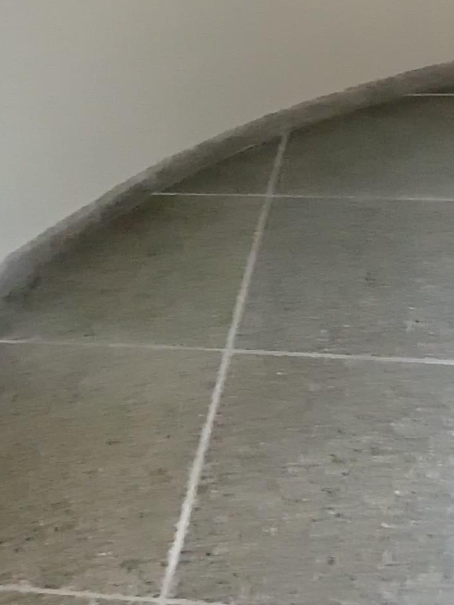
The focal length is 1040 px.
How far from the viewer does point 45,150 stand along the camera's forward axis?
2.70 m

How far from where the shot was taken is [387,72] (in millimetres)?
3448

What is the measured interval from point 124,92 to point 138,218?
1.18 ft

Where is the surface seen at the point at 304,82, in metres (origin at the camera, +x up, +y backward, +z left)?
(0.72, -3.32, -0.25)

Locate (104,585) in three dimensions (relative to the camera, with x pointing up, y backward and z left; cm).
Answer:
(-49, -187, 21)

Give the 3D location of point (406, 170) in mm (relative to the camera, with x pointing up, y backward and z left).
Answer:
(392, -3040, -533)

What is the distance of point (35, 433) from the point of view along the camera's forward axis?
7.28 feet

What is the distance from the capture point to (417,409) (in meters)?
2.19

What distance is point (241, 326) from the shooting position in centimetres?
247

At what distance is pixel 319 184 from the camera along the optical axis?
9.86 ft

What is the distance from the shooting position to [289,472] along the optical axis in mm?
2069

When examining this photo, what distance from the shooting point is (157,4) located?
2.83 metres

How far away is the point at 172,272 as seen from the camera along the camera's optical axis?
2679 mm
